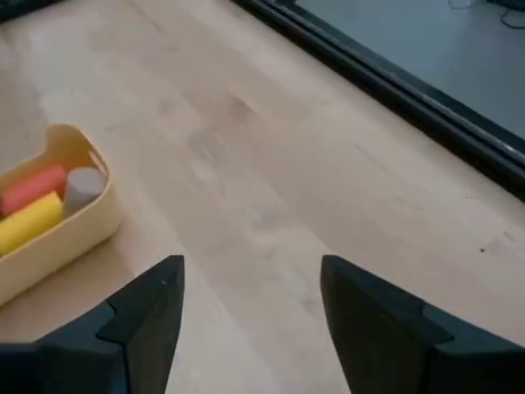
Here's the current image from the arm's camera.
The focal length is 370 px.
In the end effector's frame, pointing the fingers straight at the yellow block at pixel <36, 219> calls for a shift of 15.6 cm to the left and 5.8 cm down.
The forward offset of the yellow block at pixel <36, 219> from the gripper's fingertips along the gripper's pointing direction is 17.2 cm.
